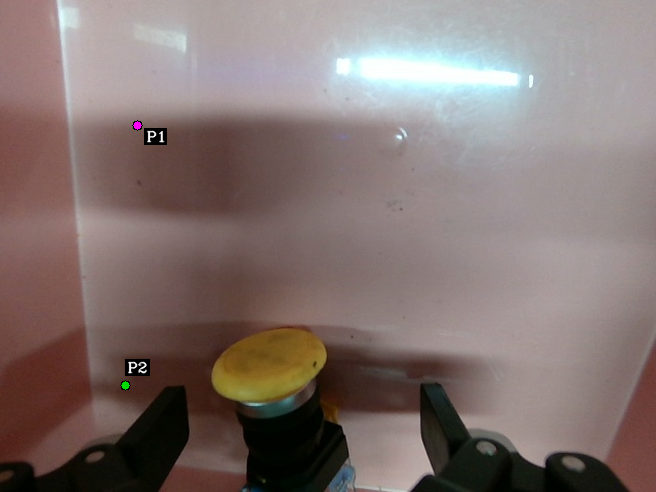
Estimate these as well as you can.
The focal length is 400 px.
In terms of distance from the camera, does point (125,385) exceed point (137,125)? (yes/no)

yes

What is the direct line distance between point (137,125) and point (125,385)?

11 centimeters

